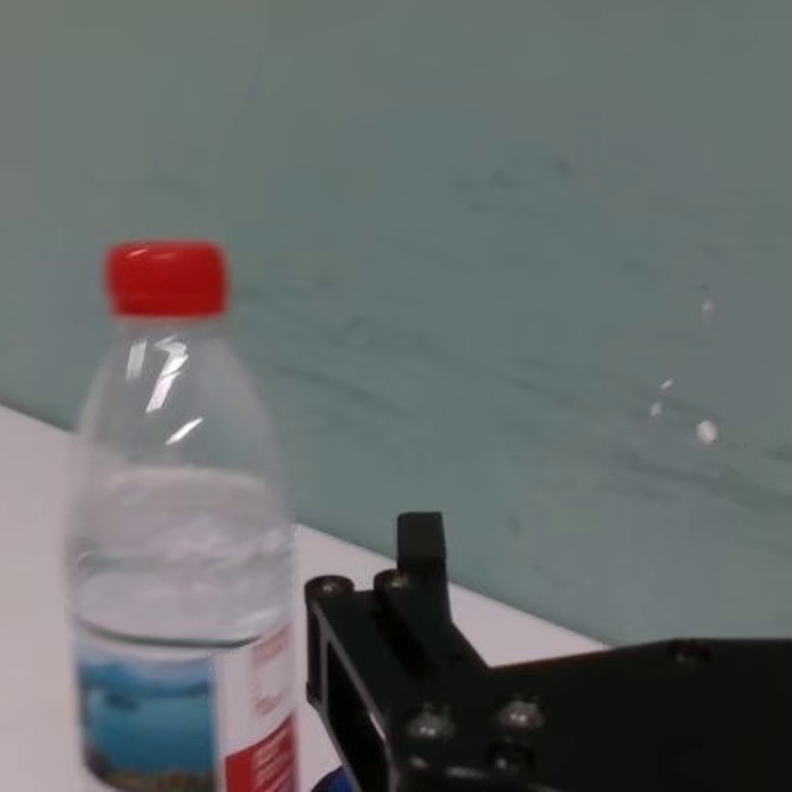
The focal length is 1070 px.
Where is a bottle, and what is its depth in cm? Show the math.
Location: (181, 527)
Edge pixels: (69, 518), (287, 515)
Span in the image = √((287 − 69)² + (518 − 515)²) = 218 px
Actual span ≈ 5.9 cm
Depth = focal length × actual span ÷ span in the image = 1070 × 5.9 ÷ 218 = 29.0 cm
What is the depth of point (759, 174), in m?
0.455
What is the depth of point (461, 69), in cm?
55.0
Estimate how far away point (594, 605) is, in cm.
55.7
